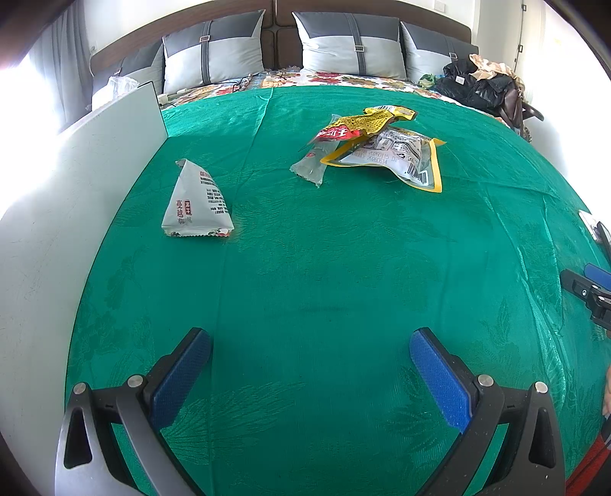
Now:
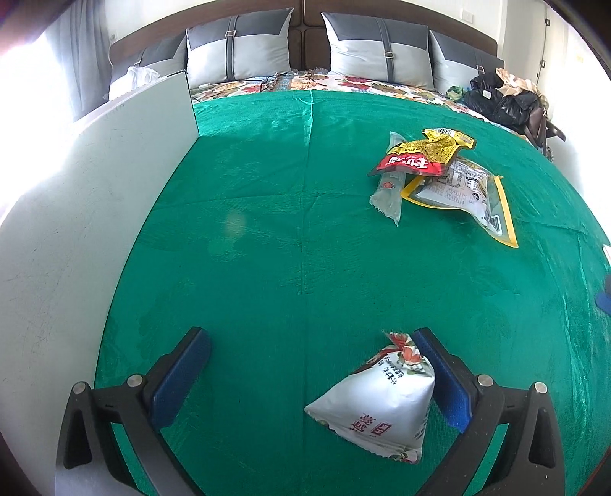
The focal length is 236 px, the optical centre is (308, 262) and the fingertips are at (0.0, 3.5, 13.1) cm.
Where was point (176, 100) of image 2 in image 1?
[145, 107]
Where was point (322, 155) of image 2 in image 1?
[265, 141]
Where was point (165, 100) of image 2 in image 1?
[135, 109]
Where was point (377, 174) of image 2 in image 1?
[306, 149]
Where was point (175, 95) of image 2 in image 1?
[143, 103]
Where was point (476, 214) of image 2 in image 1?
[398, 170]
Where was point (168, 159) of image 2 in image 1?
[138, 157]
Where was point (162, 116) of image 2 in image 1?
[132, 122]
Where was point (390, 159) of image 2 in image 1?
[318, 134]
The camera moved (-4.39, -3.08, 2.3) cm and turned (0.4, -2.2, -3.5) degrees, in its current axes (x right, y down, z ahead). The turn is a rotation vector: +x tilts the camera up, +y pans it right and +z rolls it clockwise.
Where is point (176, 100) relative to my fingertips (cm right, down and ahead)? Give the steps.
Same point in image 1: (145, 107)
Lens distortion: too large to triangulate
Depth ≈ 18.0 cm
Right of the camera ≈ -14.2 cm
Down from the camera ≈ -17.6 cm
From the fingertips = (right, down, depth) - fingertips = (-14.2, -17.6, 18.0) - (0.0, 3.5, 13.1) = (-14.2, -21.1, 4.9) cm
Between the fingers? no
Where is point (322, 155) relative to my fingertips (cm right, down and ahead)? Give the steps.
Same point in image 1: (265, 141)
Lens distortion: too large to triangulate
Depth ≈ 21.4 cm
Right of the camera ≈ 1.4 cm
Down from the camera ≈ -10.6 cm
From the fingertips = (right, down, depth) - fingertips = (1.4, -10.6, 21.4) - (0.0, 3.5, 13.1) = (1.4, -14.1, 8.3) cm
Between the fingers? no
